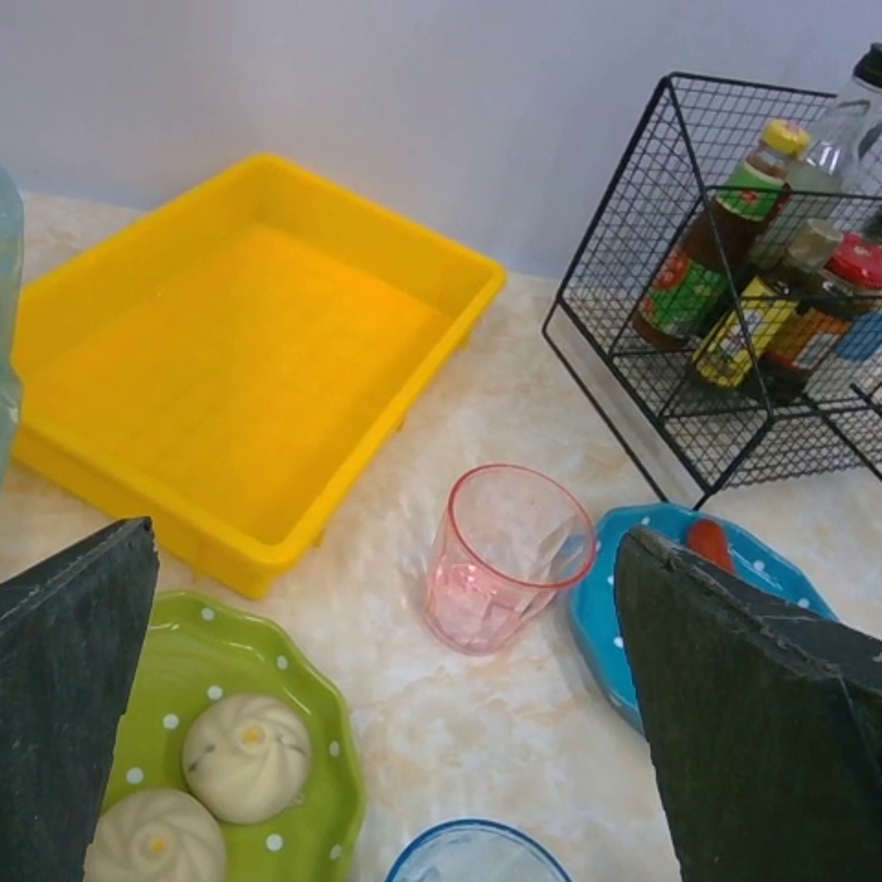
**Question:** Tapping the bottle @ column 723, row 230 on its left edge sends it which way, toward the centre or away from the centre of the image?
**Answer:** away from the centre

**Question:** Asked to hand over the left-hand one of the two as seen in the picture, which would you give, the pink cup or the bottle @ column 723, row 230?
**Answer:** the pink cup

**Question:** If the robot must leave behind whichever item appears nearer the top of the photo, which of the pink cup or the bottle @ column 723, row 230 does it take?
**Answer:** the pink cup

